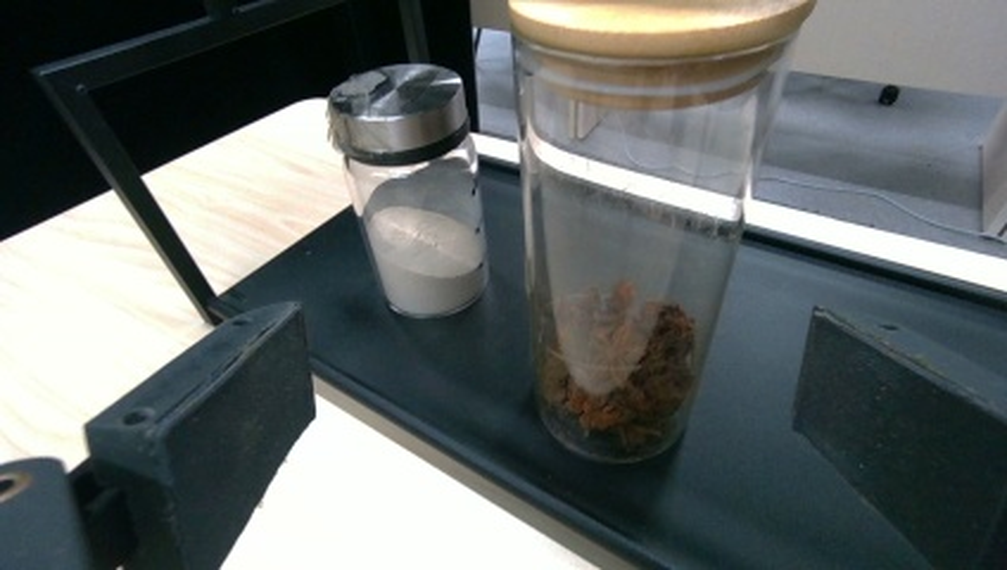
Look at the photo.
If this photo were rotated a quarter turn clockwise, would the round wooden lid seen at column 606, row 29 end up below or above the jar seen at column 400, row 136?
below
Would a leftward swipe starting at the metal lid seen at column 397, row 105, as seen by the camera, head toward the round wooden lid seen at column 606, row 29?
no
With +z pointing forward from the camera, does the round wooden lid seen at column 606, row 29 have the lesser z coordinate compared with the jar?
yes
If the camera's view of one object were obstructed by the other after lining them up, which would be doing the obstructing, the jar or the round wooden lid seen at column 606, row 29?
the round wooden lid
